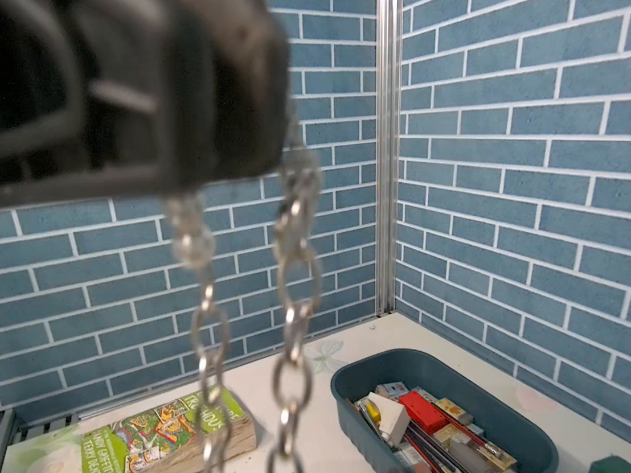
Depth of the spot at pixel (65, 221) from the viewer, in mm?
Roughly 550 millimeters.
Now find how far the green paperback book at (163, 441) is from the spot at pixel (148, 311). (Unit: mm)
Roughly 242 millimeters.
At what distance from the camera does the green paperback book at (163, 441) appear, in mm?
Roughly 450 millimeters.
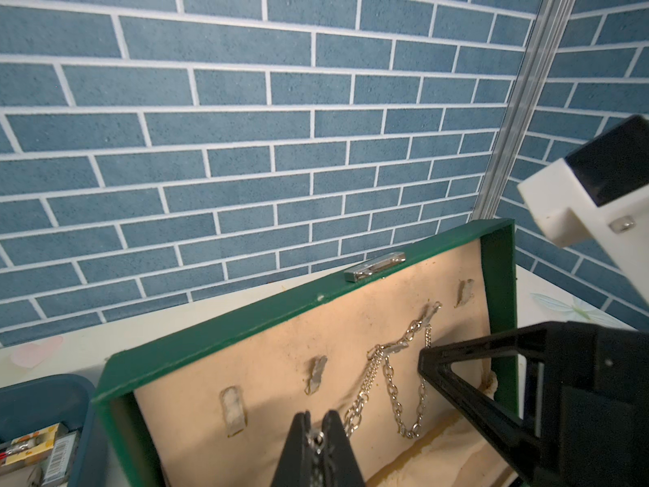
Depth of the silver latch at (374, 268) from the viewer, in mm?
Roughly 132 millimeters.
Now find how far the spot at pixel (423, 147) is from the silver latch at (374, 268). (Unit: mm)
Roughly 443 millimeters.
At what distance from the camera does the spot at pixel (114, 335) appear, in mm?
Roughly 360 millimeters.
